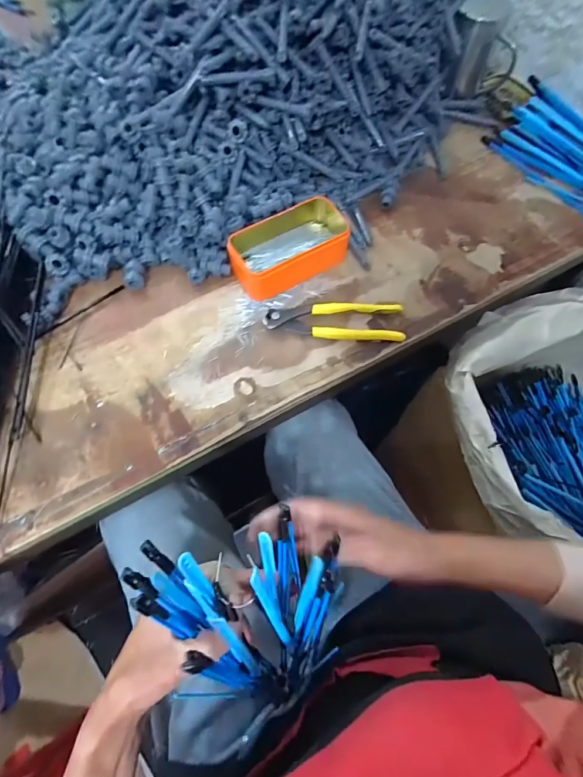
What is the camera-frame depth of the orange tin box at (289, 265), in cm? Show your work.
Opposite edges: (234, 275), (346, 219)
Actual span across the line of sight ≈ 16.2 cm
Apparent span = √((346 − 234)² + (275 − 219)²) = 125 px
Focal length ≈ 370 px
Depth = focal length × actual span / apparent span = 370 × 16.2 / 125 = 48.0 cm
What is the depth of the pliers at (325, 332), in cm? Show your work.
Opposite edges: (268, 329), (405, 333)
Actual span across the line of sight ≈ 16.6 cm
Apparent span = √((405 − 268)² + (333 − 329)²) = 137 px
Depth = focal length × actual span / apparent span = 370 × 16.6 / 137 = 44.8 cm
